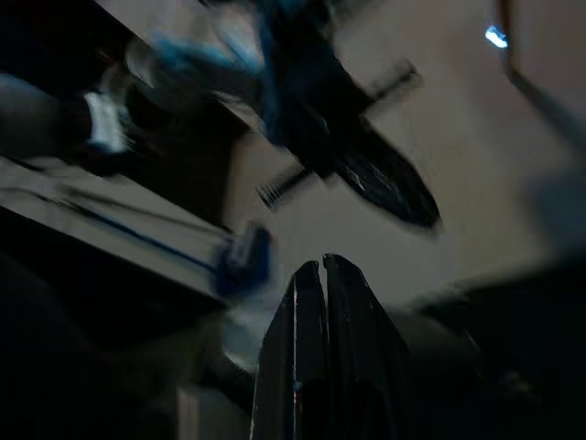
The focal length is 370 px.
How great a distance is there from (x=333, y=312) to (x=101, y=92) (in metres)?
0.37

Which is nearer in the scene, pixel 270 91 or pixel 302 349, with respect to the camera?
pixel 302 349

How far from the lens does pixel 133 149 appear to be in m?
0.34

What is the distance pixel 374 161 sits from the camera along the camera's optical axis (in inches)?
7.26

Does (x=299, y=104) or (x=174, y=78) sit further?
(x=174, y=78)

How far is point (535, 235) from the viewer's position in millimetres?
859

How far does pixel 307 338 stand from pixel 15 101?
37.1 centimetres

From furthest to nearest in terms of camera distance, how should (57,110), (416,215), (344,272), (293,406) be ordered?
(57,110) > (416,215) > (344,272) > (293,406)

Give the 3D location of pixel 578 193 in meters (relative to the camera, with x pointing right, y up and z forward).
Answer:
(0.660, 0.042, 0.844)

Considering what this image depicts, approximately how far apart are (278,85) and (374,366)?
15.2 centimetres

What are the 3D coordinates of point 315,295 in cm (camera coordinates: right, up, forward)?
(0.5, -2.0, 8.8)

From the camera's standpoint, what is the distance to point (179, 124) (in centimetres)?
32.3

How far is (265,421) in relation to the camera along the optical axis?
65mm

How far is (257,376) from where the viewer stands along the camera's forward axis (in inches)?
2.93

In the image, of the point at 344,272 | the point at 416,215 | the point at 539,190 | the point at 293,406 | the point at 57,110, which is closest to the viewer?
the point at 293,406

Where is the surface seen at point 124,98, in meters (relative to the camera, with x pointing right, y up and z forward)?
(-0.146, 0.099, 0.320)

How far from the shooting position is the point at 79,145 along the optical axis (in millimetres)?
339

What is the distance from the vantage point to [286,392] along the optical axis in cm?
6.7

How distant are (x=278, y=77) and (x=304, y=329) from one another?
143 mm

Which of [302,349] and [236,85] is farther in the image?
[236,85]

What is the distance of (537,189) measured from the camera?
89.1 centimetres

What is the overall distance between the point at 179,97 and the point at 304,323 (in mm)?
259

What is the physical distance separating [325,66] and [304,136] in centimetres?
3.6
